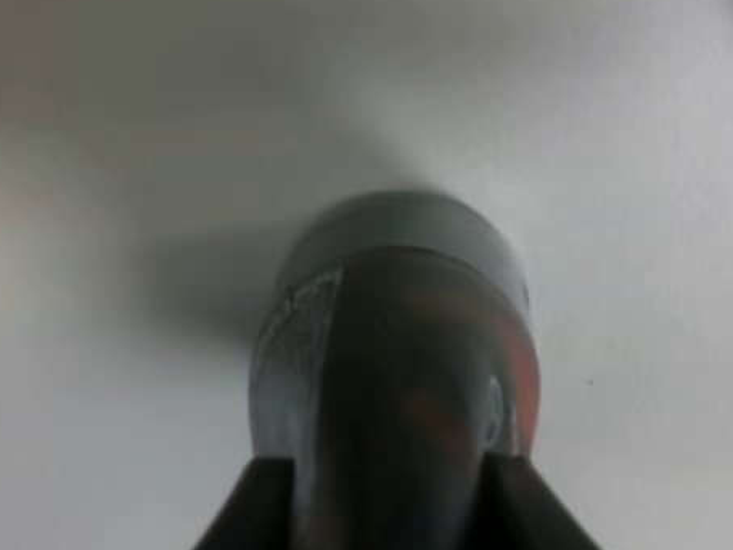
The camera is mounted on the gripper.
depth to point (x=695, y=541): 8.1 inches.
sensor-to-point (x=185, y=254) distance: 7.2 inches.
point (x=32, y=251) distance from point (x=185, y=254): 1.1 inches.
